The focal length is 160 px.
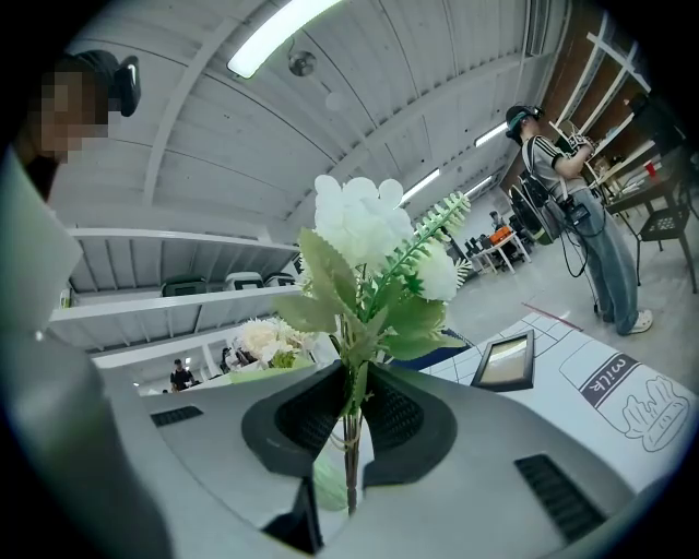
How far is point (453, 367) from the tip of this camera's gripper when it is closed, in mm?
407

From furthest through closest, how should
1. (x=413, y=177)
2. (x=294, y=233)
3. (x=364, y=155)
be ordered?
(x=413, y=177)
(x=294, y=233)
(x=364, y=155)

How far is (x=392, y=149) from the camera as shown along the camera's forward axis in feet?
7.064

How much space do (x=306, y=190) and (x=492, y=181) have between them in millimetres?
5924

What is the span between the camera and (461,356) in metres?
0.382

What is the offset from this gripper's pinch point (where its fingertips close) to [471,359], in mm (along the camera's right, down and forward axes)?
(304, 145, 229)

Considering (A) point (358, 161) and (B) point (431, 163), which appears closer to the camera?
(A) point (358, 161)

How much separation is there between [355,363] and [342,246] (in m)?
0.075

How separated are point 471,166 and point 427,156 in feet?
6.796

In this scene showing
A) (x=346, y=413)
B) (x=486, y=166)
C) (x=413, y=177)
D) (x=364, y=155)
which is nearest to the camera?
(x=346, y=413)

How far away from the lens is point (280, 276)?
146.8cm

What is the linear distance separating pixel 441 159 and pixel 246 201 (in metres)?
3.822

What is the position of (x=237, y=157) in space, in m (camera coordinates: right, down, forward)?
(-1.214, -1.304, 1.293)

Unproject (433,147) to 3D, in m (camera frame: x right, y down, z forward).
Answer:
(1.510, -2.484, 2.401)

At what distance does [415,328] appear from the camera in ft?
0.332

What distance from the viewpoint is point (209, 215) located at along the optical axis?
1.558 meters

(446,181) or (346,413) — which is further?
(446,181)

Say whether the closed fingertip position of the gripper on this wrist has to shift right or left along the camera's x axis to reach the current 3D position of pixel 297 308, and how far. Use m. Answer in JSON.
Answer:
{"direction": "left", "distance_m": 0.026}

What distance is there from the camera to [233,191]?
1.604 metres

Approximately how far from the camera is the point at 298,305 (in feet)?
0.319

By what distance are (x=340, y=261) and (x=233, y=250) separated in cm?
138.4

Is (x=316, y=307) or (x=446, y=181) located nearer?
(x=316, y=307)

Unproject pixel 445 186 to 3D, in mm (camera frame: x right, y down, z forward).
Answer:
(2582, -2632, 3860)

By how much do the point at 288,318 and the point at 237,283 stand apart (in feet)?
4.143

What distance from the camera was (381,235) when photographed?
0.104 m

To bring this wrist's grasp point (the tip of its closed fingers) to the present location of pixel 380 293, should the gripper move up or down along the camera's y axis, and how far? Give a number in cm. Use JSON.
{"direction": "up", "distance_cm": 4.5}

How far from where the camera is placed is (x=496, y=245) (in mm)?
2881
